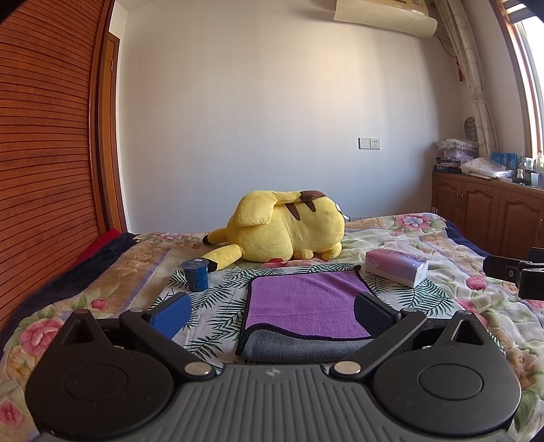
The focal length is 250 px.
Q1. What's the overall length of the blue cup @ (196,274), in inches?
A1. 3.2 inches.

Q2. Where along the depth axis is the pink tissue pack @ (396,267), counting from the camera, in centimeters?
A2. 55.9 centimeters.

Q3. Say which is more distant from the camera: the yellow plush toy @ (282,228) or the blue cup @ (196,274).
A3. The yellow plush toy.

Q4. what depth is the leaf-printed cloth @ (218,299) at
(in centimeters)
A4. 54.5 centimeters.

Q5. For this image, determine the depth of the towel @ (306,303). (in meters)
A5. 0.508 meters.

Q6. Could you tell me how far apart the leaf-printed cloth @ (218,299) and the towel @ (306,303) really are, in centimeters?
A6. 19.6 centimeters.

